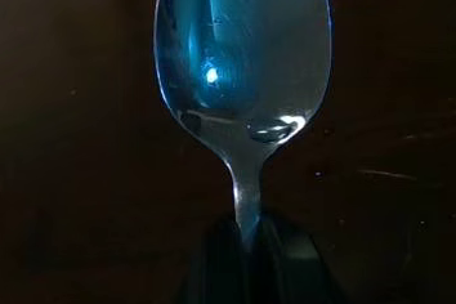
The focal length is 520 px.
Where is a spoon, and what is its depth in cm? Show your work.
Position in the image: (244, 18)
Edge pixels: (156, 58), (330, 58)
Size in pixels = 330 − 156 = 174 px
Physical size ≈ 4.2 cm
Depth = focal length × physical size ÷ size in pixels = 520 × 4.2 ÷ 174 = 12.6 cm
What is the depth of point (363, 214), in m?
0.185
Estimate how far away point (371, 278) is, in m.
0.166
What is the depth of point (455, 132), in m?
0.197
